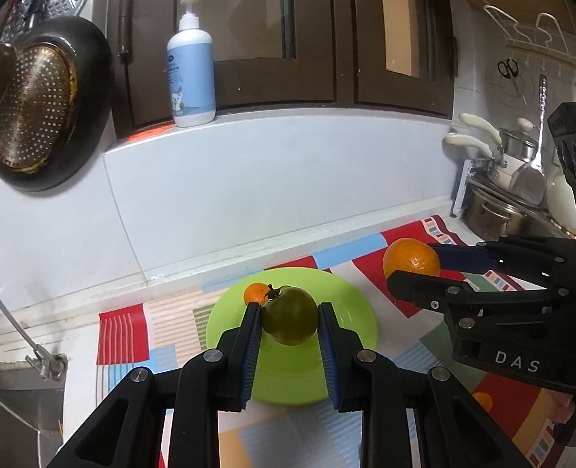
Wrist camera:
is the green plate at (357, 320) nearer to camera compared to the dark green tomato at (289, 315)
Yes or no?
No.

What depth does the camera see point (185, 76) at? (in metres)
Estimated at 0.237 metres.

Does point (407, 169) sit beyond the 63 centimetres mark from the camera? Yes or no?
No.

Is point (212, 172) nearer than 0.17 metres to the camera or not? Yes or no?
No.

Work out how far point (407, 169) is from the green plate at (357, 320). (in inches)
Just about 12.6 inches.

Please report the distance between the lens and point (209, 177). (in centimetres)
30.8 centimetres from the camera.

